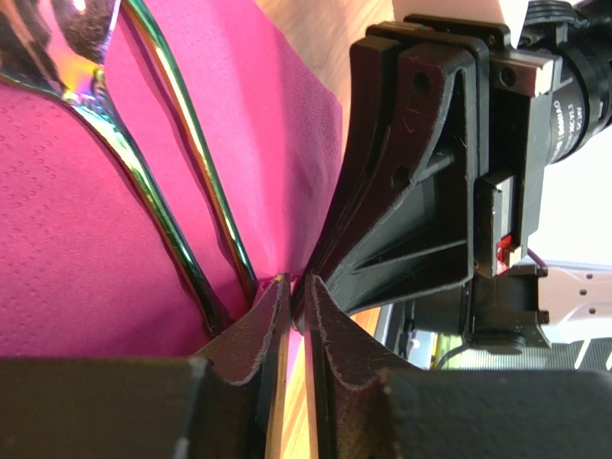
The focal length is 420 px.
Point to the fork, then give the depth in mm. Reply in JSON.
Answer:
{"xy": [192, 134], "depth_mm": 111}

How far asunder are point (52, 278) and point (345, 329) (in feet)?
0.202

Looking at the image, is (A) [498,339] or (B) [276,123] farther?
(A) [498,339]

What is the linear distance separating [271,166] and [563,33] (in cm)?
12.6

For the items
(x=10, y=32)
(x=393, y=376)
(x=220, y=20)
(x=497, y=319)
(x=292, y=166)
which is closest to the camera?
(x=393, y=376)

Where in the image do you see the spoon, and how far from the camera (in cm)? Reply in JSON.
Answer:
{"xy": [29, 38], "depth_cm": 6.6}

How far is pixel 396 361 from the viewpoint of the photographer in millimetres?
78

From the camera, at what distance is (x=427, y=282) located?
0.186 meters

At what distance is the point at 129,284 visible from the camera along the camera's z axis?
9.6 centimetres

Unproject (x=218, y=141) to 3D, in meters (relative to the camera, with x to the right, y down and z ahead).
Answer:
(-0.027, -0.027, 0.126)

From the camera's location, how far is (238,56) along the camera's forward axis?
0.438ft

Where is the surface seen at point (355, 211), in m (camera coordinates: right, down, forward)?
(0.020, -0.007, 0.167)

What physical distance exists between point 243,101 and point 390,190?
0.061m

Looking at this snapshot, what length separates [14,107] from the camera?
70mm

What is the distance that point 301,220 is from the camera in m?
0.192

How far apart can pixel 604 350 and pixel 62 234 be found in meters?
5.255

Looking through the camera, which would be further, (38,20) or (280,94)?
(280,94)

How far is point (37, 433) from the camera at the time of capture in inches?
1.15

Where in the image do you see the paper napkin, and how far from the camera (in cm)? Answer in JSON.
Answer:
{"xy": [0, 239], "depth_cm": 6.9}

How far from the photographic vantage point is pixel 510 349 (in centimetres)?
41.1
